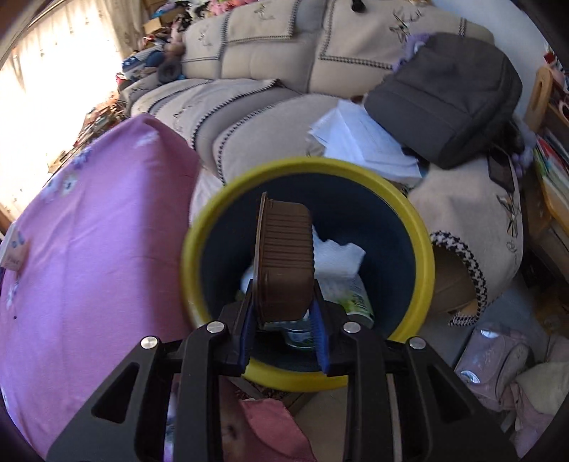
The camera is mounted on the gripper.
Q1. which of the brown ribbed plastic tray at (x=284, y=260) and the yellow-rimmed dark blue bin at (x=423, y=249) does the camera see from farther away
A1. The yellow-rimmed dark blue bin

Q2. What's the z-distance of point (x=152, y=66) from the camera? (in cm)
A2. 128.5 cm

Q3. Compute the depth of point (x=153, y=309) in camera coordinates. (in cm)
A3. 12.3 cm

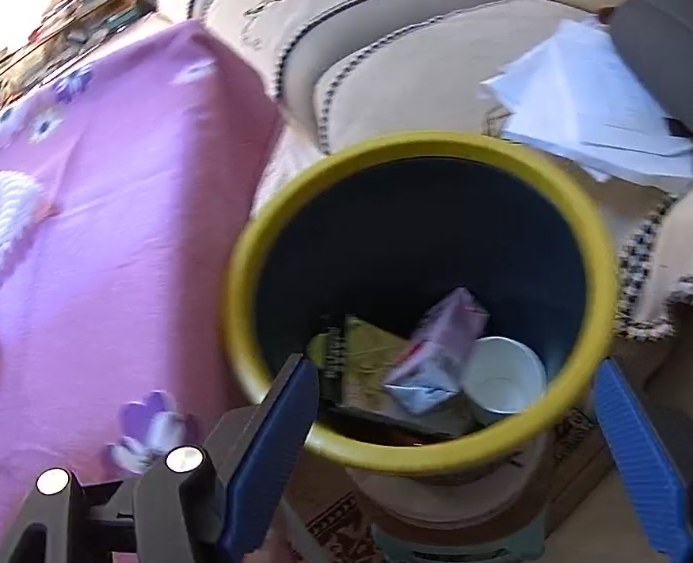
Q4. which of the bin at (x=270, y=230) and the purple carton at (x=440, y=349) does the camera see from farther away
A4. The purple carton

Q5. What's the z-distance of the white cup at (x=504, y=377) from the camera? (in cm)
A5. 38.8 cm

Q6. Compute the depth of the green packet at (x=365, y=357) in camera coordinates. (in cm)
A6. 38.2 cm

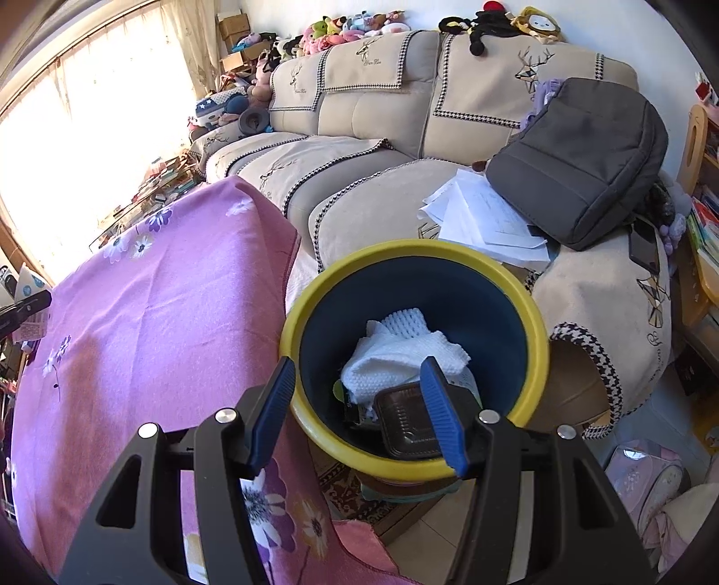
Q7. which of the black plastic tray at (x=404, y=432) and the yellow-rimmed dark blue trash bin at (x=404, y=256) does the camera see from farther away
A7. The yellow-rimmed dark blue trash bin

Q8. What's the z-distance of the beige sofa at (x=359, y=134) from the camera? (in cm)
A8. 114.2 cm

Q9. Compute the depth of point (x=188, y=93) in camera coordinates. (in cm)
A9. 174.8 cm

